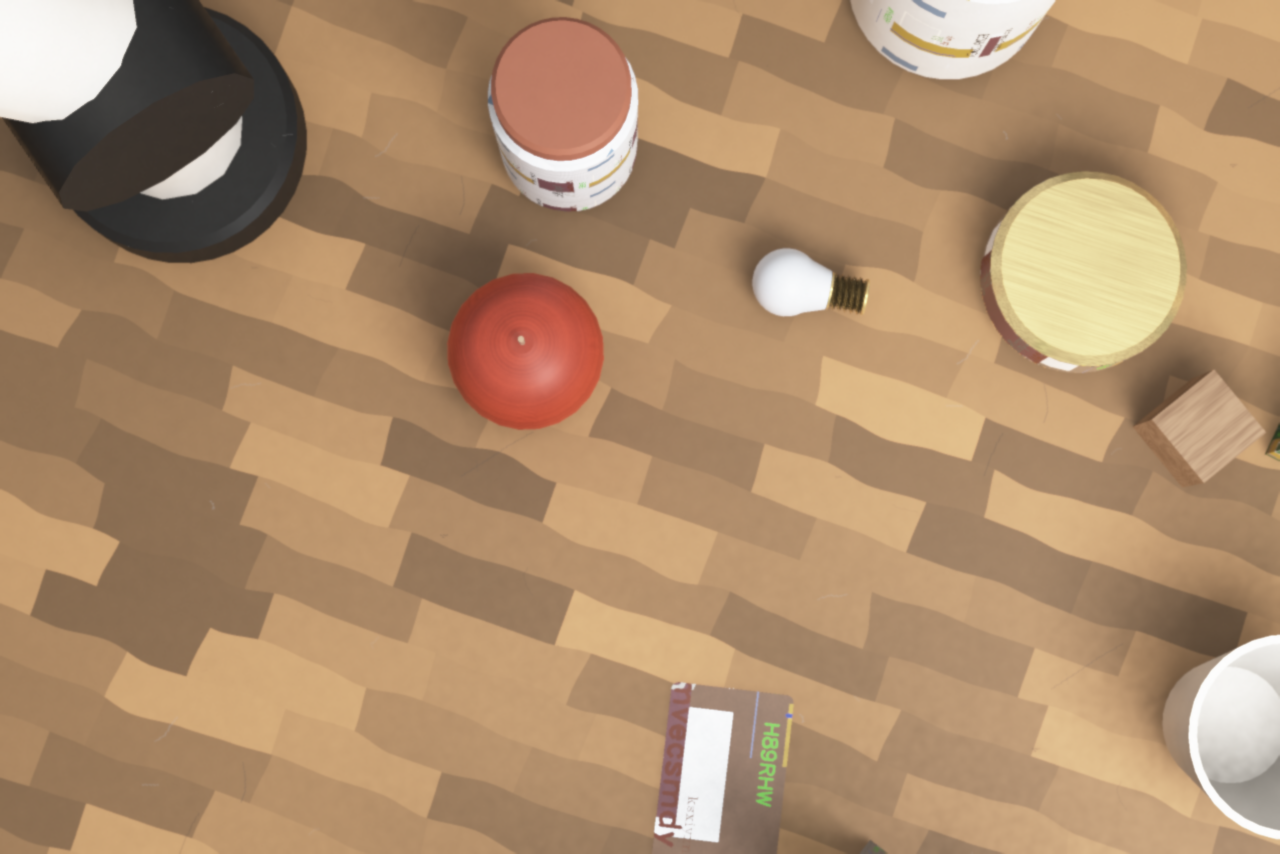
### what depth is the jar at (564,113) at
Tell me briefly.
It's roughly 31.9 inches from the lens.

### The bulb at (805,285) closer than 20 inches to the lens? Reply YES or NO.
NO

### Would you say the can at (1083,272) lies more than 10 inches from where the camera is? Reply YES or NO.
YES

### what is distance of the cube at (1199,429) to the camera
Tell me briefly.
34.5 inches from the camera.

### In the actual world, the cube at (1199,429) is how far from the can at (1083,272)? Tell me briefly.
roughly 3.3 inches

